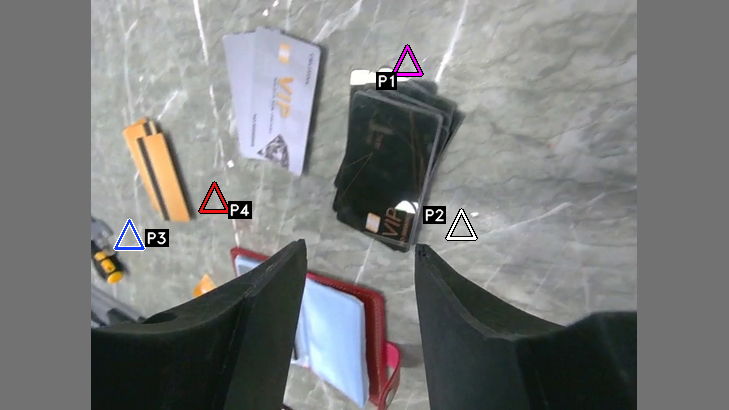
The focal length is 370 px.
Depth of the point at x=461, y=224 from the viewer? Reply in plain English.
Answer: Maybe 20.6 centimeters.
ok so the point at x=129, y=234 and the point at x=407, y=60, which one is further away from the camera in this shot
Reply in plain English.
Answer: the point at x=129, y=234
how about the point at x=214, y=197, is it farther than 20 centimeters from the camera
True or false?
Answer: true
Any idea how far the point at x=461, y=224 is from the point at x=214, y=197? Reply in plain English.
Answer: ~22.8 centimeters
